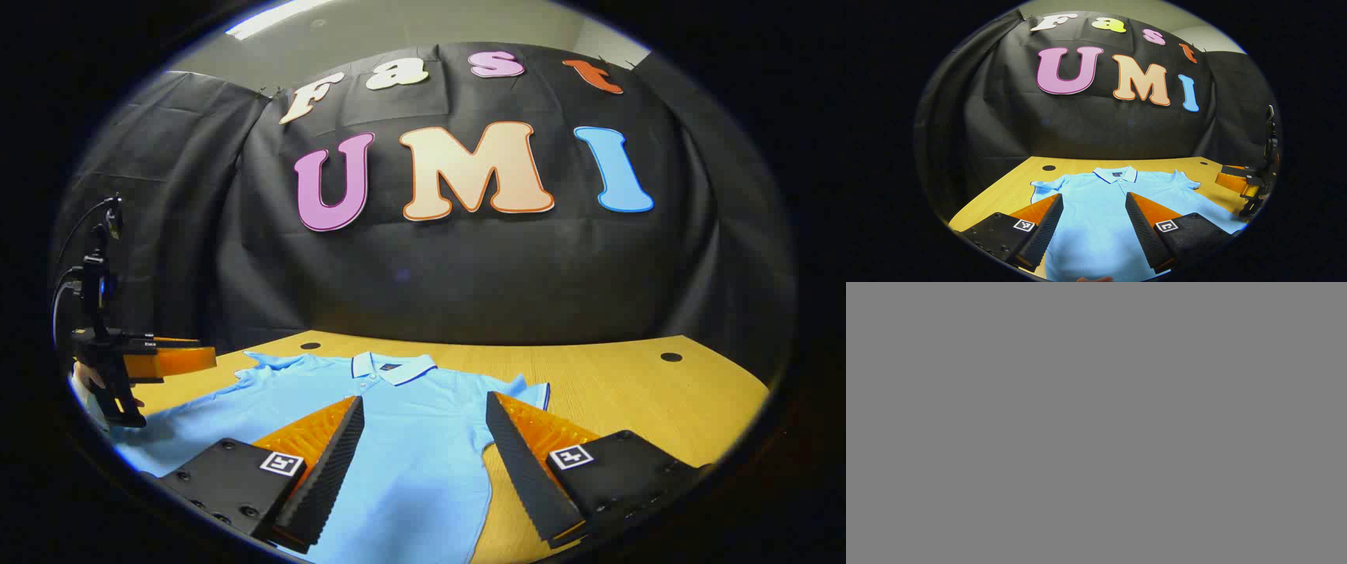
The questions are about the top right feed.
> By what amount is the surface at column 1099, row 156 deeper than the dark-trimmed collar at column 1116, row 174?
16.3 centimetres
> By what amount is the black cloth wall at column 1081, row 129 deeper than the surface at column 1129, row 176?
16.3 centimetres
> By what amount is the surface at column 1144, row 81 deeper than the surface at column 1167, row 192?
24.4 centimetres
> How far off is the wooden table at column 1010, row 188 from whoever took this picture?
26.4 centimetres
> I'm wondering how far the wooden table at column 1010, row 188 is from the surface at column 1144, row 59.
85.1 centimetres
